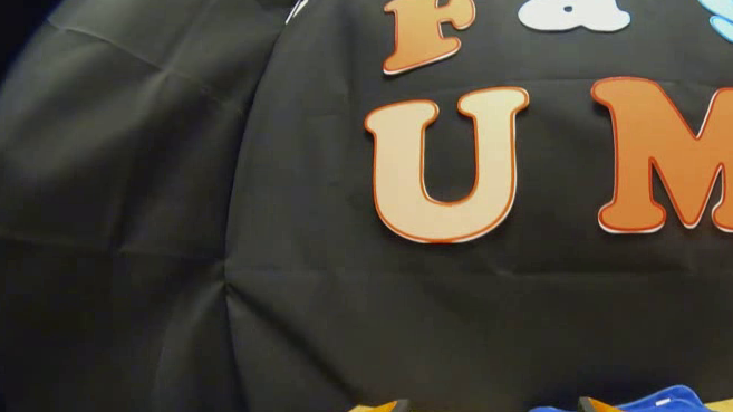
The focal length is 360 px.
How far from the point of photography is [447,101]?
677 millimetres

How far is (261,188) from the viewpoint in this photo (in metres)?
0.790

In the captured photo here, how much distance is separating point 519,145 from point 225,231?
0.633 m

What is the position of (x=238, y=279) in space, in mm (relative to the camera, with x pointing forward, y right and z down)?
(737, -290, 165)

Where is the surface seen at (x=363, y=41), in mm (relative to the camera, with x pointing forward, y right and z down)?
(841, -44, -476)

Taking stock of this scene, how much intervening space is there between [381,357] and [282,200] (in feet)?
1.397

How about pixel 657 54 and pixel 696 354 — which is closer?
pixel 696 354

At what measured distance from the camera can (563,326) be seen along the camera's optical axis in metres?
0.500

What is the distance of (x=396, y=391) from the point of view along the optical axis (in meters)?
0.639

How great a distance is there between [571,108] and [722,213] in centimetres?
34.1

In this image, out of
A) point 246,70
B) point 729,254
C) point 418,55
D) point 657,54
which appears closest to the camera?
point 729,254

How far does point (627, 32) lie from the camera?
511 millimetres

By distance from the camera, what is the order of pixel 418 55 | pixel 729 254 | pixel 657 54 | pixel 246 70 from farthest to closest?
1. pixel 246 70
2. pixel 418 55
3. pixel 657 54
4. pixel 729 254

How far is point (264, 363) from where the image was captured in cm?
69.9

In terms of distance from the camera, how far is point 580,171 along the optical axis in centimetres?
51.5

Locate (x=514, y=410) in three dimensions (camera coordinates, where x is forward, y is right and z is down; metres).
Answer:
(0.524, 0.252, 0.437)

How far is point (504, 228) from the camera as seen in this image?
57.5 centimetres

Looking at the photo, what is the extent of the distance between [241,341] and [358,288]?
306 mm

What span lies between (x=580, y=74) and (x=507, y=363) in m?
0.637

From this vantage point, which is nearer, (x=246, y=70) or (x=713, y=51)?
(x=713, y=51)

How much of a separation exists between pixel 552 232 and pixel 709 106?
41.6cm

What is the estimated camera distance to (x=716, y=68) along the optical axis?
39.7 centimetres
